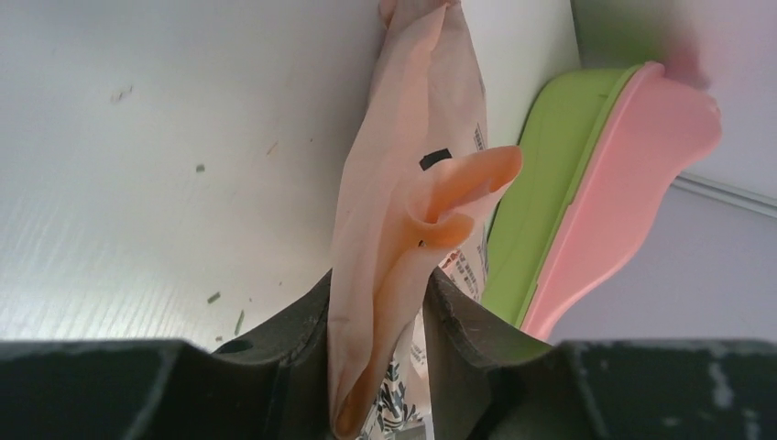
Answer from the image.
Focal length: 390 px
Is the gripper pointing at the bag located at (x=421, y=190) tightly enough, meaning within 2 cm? No.
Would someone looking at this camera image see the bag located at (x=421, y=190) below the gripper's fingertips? No.
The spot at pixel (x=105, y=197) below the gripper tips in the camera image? No.
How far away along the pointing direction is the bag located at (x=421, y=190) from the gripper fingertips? 0.6 cm.
